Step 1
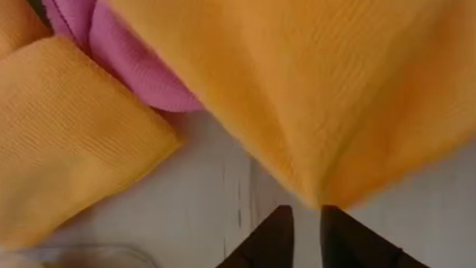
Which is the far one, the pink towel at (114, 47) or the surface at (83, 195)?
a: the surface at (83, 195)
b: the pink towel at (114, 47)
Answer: a
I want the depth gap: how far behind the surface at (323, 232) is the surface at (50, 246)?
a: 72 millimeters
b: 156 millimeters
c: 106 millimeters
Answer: b
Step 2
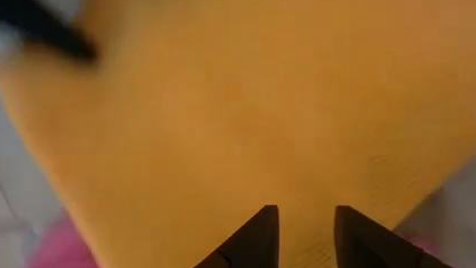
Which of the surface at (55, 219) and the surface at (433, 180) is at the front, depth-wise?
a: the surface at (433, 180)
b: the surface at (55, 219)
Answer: a
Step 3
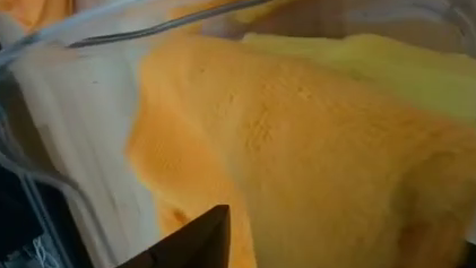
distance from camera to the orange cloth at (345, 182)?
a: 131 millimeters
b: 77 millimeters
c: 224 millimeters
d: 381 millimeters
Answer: b
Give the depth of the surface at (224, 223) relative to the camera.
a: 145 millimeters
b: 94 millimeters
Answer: b
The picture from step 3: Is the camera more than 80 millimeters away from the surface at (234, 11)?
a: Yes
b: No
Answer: a
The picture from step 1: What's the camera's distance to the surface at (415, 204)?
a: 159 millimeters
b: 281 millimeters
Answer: a
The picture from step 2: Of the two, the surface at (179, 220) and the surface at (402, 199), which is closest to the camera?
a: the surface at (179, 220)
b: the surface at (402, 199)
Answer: b
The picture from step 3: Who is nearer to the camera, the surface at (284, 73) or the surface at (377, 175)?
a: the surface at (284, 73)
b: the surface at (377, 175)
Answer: b
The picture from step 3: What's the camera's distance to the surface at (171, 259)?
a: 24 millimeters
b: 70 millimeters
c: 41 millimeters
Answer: b
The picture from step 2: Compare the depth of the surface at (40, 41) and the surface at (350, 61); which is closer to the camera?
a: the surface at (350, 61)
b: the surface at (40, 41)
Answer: a
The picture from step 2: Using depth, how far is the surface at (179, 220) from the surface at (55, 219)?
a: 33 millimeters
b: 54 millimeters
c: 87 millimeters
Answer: c
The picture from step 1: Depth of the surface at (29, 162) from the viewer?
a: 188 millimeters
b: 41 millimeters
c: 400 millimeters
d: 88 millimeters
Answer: a
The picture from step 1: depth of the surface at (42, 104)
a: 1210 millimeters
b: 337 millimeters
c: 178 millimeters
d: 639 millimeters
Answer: c
